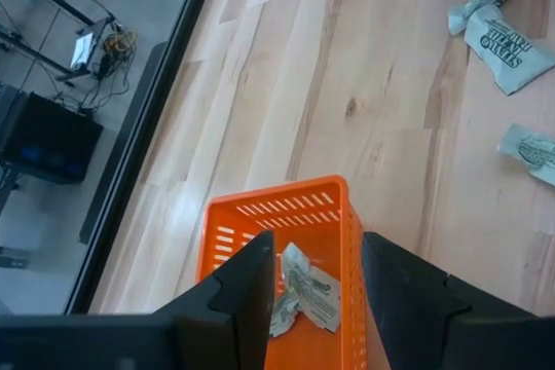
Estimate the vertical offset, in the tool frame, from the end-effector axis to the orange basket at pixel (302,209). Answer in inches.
1.5 down

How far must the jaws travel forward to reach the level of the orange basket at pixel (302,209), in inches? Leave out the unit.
4.5

